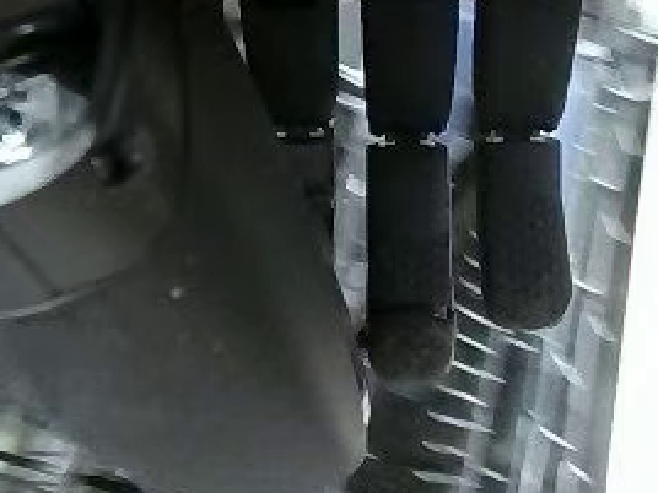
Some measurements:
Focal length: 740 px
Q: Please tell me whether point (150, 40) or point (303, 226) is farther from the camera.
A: point (303, 226)
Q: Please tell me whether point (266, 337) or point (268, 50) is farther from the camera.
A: point (268, 50)
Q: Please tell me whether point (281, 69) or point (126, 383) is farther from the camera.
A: point (281, 69)
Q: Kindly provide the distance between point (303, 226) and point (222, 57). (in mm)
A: 21
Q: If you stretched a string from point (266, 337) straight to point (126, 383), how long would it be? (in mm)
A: 14
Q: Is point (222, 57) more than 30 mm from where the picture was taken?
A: Yes
